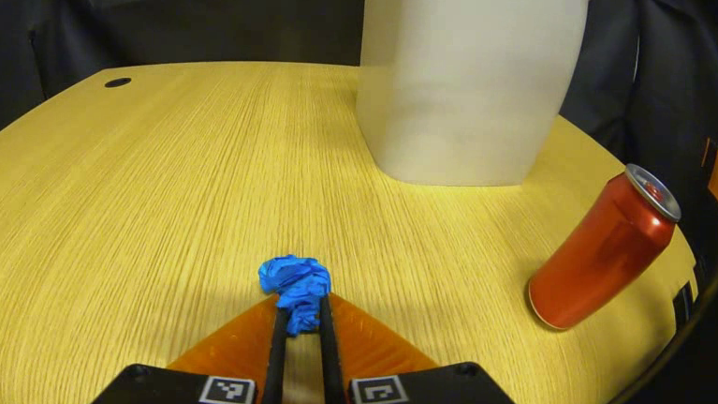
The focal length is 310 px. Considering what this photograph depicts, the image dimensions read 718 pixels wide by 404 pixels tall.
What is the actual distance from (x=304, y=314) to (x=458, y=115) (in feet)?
0.614

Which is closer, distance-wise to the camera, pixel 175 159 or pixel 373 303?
pixel 373 303

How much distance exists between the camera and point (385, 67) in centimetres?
22.5

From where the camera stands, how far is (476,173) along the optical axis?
0.260 metres

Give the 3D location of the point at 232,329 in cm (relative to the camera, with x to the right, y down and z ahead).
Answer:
(-4.9, 6.1, 10.5)

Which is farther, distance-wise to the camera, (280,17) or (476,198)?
(280,17)

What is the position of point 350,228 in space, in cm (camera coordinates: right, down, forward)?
(-0.5, 2.0, 20.2)

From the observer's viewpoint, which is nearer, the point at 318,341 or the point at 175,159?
the point at 318,341

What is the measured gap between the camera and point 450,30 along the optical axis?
6.50 inches

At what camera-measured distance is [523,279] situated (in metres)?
0.186

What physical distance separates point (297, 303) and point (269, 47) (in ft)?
1.862

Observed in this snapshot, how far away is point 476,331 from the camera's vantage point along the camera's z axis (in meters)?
0.151

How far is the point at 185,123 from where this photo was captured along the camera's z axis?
0.280 m

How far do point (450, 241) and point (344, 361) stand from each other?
13.9 cm

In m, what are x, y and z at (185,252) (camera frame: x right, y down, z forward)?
(-0.103, 0.037, 0.157)

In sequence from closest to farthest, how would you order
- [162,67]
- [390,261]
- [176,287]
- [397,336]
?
[397,336], [176,287], [390,261], [162,67]

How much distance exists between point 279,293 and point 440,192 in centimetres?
16.9

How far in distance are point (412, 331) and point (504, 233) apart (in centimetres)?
12.5

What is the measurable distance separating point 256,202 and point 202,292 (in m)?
0.088

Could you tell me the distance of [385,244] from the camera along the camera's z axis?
19.6 centimetres

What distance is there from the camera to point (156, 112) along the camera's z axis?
0.292 metres

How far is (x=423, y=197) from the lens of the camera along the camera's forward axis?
24.5 cm

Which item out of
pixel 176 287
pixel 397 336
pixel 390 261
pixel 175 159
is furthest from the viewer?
pixel 175 159
